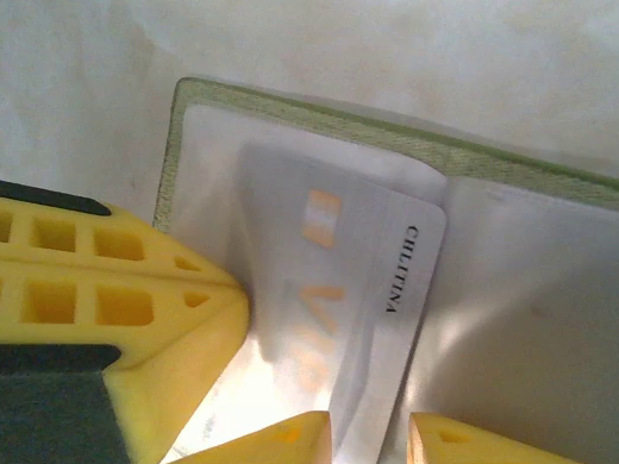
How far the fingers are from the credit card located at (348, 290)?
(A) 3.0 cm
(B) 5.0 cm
A
